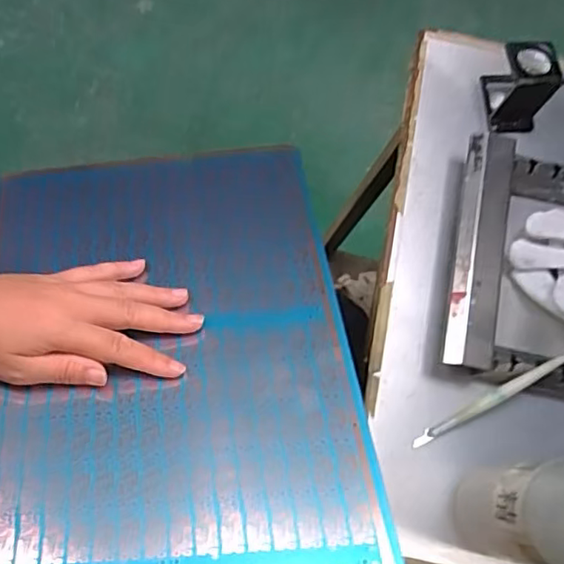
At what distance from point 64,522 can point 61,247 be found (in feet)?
0.759

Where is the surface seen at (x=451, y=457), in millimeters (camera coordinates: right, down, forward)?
(128, 142, 484)

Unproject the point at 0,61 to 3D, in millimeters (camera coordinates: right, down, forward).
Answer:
(-518, -400, 1056)

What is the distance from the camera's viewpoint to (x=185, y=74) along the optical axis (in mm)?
1143

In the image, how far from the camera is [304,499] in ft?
1.082

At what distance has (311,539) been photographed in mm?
317

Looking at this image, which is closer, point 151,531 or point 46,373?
point 151,531

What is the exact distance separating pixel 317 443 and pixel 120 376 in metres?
0.130

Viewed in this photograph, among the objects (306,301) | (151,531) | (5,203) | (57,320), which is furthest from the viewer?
(5,203)

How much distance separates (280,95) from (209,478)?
0.963 meters

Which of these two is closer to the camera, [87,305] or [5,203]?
[87,305]

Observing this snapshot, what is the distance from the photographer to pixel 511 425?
50.6 centimetres

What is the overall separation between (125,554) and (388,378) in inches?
10.52

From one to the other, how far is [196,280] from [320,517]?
7.10 inches

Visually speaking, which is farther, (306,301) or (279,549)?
(306,301)

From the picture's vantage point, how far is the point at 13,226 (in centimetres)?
45.7

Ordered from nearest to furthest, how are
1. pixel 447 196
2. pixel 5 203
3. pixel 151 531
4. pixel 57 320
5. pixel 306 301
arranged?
pixel 151 531
pixel 57 320
pixel 306 301
pixel 5 203
pixel 447 196

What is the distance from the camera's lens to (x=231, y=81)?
1174mm

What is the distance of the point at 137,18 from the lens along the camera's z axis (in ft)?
3.781

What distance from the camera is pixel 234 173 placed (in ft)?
1.554

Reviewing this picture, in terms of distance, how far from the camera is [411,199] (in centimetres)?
54.5

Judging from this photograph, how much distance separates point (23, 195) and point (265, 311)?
227 mm

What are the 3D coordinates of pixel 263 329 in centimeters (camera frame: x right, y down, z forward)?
(-1.5, 3.3, 39.6)
